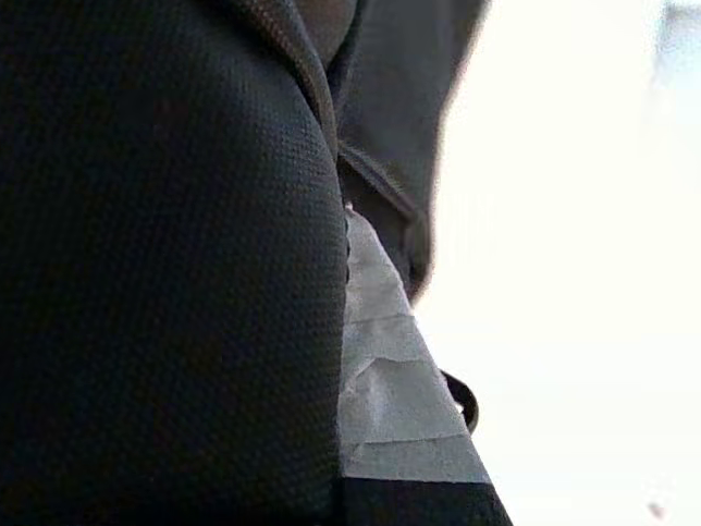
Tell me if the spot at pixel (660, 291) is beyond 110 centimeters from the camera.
No.
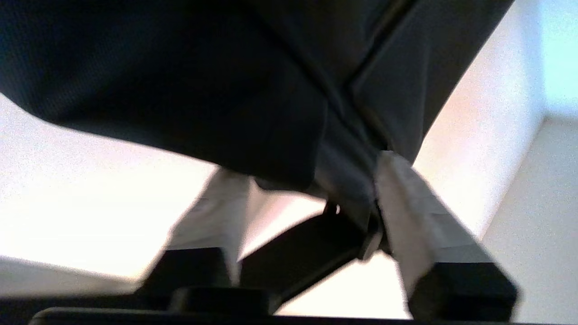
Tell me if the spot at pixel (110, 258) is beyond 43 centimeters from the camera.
No.
